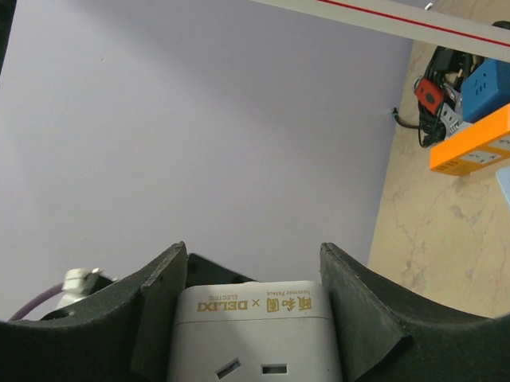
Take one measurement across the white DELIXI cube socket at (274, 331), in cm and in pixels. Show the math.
Actual span ≈ 5.0 cm
Endpoints: (173, 331), (335, 331)
Span in pixels = 335 - 173 = 162 px
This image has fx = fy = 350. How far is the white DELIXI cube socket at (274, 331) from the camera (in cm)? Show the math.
Depth = focal length · actual span / span in pixels = 350 · 5.0 / 162 = 10.8 cm
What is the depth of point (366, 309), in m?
0.091
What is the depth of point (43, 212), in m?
0.769
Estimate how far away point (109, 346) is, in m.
0.073
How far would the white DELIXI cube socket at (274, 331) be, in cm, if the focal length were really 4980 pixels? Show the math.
Depth = focal length · actual span / span in pixels = 4980 · 5.0 / 162 = 153.7 cm
